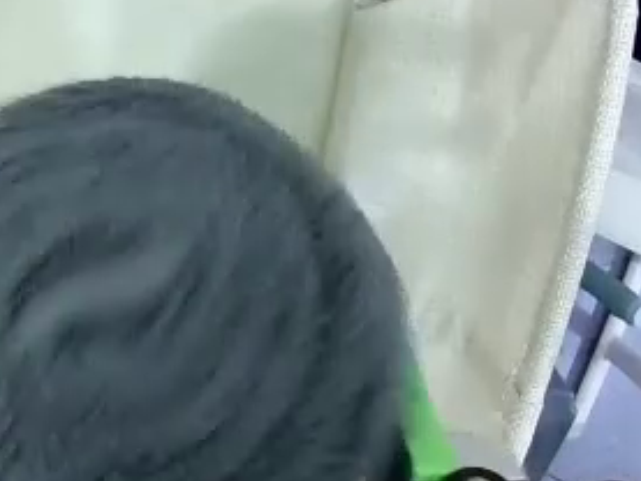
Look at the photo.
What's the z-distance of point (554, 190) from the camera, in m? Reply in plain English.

Point (554, 190) appears at a camera distance of 0.234 metres.

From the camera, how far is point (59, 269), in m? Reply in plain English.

From the viewpoint of this photo, point (59, 269) is 0.092 metres away.

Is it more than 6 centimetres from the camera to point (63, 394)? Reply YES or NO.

YES.

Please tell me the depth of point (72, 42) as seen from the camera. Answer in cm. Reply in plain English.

Looking through the camera, point (72, 42) is about 25.5 centimetres away.

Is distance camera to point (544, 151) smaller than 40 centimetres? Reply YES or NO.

YES.

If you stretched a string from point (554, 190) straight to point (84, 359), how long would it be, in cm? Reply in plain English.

The real-world distance between point (554, 190) and point (84, 359) is approximately 17.3 centimetres.

